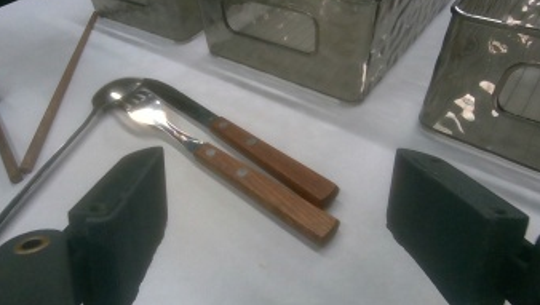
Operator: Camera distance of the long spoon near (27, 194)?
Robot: ~8.5 in
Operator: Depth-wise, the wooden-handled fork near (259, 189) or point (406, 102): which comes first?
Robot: the wooden-handled fork near (259, 189)
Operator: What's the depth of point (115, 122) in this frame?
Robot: ~10.2 in
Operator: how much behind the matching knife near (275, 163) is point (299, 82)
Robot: ~2.4 in
